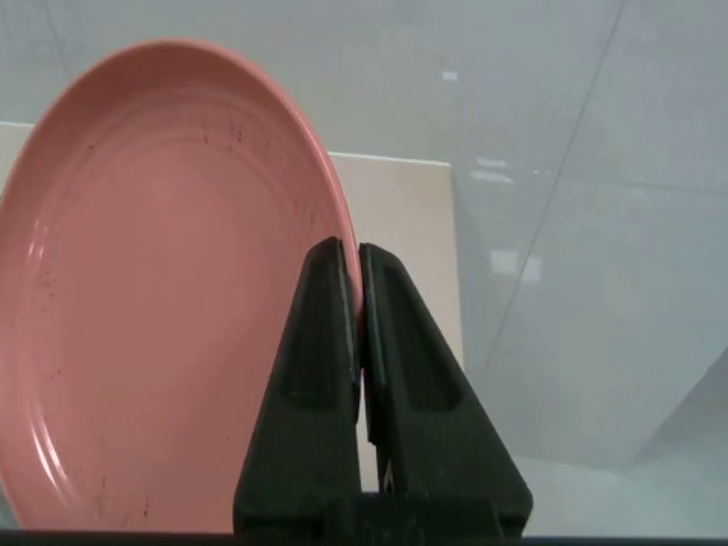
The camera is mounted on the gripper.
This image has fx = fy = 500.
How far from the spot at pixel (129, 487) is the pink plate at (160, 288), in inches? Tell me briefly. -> Straight line: 2.6 inches.
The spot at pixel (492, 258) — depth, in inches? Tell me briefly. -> Maybe 33.6 inches.
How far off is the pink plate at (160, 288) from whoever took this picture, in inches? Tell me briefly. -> It's about 6.4 inches away.
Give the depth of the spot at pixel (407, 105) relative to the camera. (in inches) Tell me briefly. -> I'd say 27.9 inches.
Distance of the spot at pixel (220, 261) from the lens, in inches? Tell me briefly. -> I'd say 6.0 inches.
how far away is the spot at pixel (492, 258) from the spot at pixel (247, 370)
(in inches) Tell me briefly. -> Just about 29.7 inches.
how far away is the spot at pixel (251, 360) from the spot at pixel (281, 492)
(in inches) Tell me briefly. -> Somewhere around 3.2 inches.
